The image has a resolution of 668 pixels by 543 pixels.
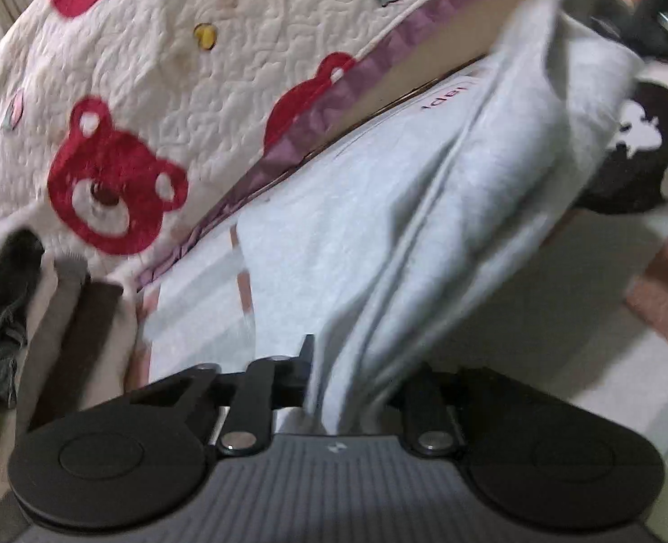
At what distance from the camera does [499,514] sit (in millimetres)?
40

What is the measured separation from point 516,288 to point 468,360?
0.174 feet

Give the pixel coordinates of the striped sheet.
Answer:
(196, 293)

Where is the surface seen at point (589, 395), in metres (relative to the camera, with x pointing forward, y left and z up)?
(0.119, -0.122, -0.060)

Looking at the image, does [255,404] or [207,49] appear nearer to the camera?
[255,404]

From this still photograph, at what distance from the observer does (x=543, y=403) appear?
66 mm

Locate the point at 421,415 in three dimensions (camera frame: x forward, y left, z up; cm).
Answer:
(7.0, -2.0, -3.3)

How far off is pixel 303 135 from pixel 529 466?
1.739ft

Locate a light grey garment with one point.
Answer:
[421, 221]

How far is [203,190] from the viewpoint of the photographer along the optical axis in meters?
0.493

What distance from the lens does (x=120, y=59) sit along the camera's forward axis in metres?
0.356

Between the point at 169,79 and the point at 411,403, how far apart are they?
20.53 inches

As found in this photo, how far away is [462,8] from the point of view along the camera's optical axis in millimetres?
463

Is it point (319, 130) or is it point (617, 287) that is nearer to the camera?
point (617, 287)

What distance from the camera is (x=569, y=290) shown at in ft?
0.523

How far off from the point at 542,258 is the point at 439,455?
172mm

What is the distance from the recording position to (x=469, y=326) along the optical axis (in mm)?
181

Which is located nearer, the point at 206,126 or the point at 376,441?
the point at 376,441

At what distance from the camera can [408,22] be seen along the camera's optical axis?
453mm
